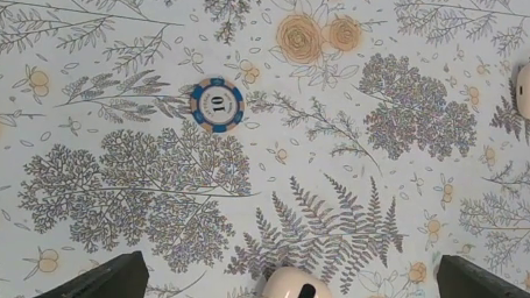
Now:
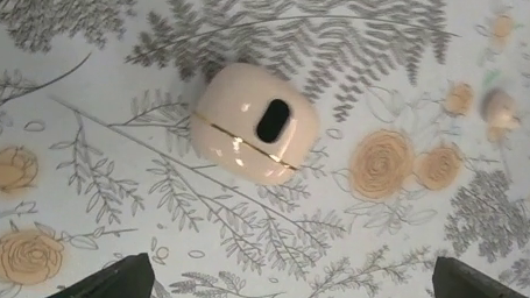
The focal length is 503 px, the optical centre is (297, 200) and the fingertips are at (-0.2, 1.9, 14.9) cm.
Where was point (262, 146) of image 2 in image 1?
out of view
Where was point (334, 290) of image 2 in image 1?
out of view
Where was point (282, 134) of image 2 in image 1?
out of view
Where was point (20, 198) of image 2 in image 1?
out of view
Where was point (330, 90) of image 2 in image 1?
[336, 276]
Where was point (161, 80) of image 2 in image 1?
[242, 281]
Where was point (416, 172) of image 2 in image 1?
out of view
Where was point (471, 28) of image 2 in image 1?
[415, 230]
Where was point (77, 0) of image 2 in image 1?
[201, 244]
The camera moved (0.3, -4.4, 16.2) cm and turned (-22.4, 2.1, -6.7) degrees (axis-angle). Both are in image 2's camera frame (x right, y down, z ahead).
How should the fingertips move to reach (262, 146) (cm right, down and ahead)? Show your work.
In image 1: out of view, so can't triangulate
Estimated depth ≈ 20.9 cm
Right of the camera = (x − centre x) × depth / focal length = (262 − 297) × 20.9 / 503 = -1.5 cm
Down from the camera = (y − centre y) × depth / focal length = (146 − 200) × 20.9 / 503 = -2.2 cm
From the fingertips = (right, down, depth) − fingertips = (-1.5, -2.2, 20.9) − (-0.2, 1.9, 14.9) = (-1.3, -4.1, 6.0) cm
Between the fingers? no
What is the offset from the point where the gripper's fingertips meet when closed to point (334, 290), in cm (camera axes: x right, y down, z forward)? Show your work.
In image 1: out of view, so can't triangulate
Estimated depth ≈ 29.1 cm
Right of the camera = (x − centre x) × depth / focal length = (334 − 297) × 29.1 / 503 = 2.1 cm
Down from the camera = (y − centre y) × depth / focal length = (290 − 200) × 29.1 / 503 = 5.2 cm
From the fingertips = (right, down, depth) − fingertips = (2.1, 5.2, 29.1) − (-0.2, 1.9, 14.9) = (2.3, 3.3, 14.2) cm
Between the fingers? no
